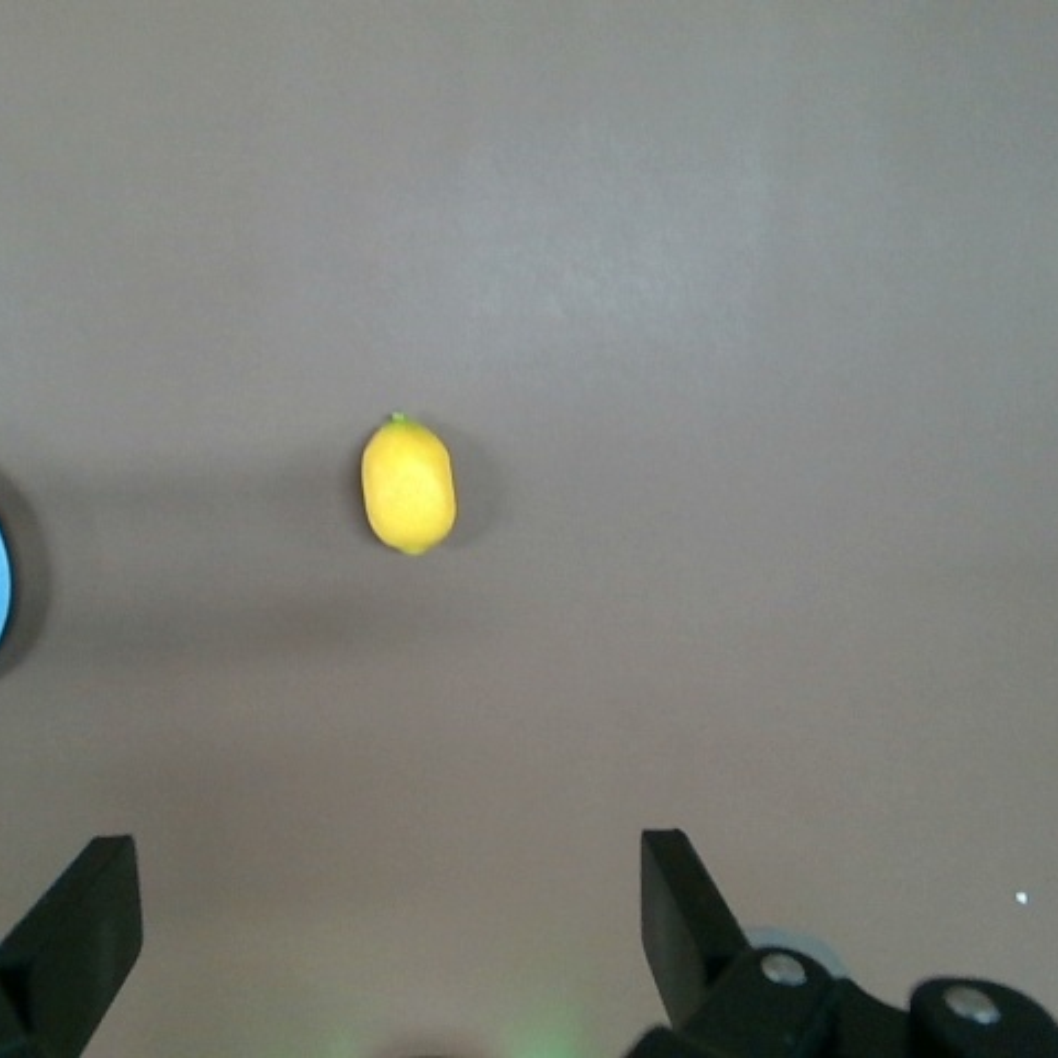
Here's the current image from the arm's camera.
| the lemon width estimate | 0.056 m. |
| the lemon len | 0.095 m. |
